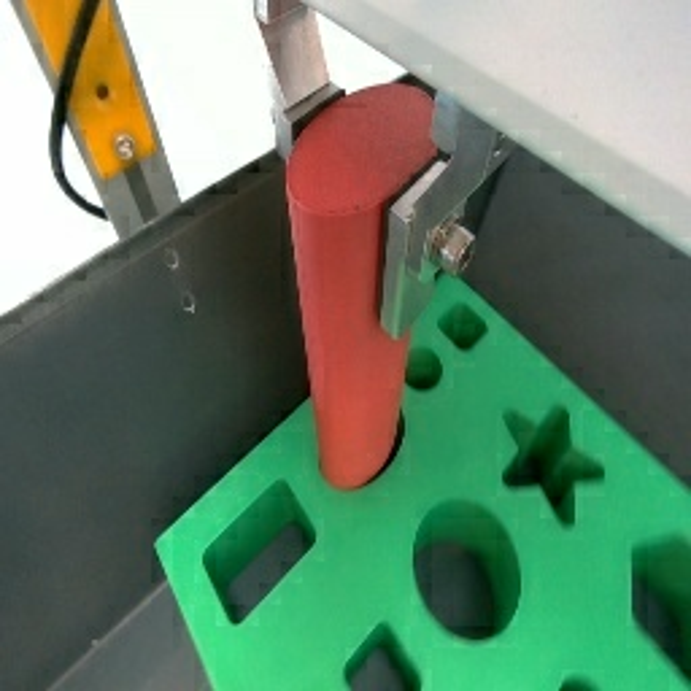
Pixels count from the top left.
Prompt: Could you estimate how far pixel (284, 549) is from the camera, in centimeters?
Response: 26.4cm

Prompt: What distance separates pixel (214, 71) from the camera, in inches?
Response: 21.6in

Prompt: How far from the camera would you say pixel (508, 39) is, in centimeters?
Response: 6.8cm

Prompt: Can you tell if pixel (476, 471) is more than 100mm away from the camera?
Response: Yep

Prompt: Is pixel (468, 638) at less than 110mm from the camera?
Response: Nope

